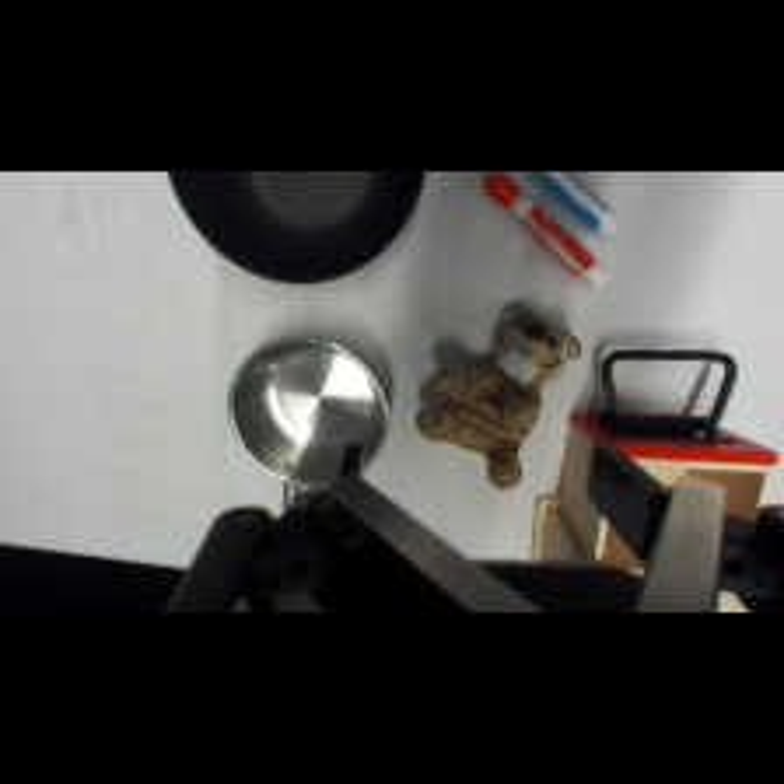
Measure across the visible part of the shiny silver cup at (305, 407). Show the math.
True size: about 12.8 cm
Endpoints: (255, 458), (356, 357)
Apparent size = sqrt((356 - 255)^2 + (458 - 357)^2) = 143 px
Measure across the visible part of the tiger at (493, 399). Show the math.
True size: about 12.5 cm
Endpoints: (462, 445), (550, 319)
Apparent size = sqrt((550 - 462)^2 + (445 - 319)^2) = 154 px
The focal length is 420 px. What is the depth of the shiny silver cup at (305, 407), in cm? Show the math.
Depth = focal length * true size / apparent size = 420 * 12.8 / 143 = 37.6 cm
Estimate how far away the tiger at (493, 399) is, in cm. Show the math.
Depth = focal length * true size / apparent size = 420 * 12.5 / 154 = 34.1 cm
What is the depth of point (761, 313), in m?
0.352
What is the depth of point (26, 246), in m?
0.366
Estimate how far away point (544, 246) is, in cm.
34.4
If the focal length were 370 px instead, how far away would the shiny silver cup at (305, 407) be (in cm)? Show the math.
Depth = focal length * true size / apparent size = 370 * 12.8 / 143 = 33.1 cm
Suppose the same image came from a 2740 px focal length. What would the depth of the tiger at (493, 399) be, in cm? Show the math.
Depth = focal length * true size / apparent size = 2740 * 12.5 / 154 = 222.4 cm
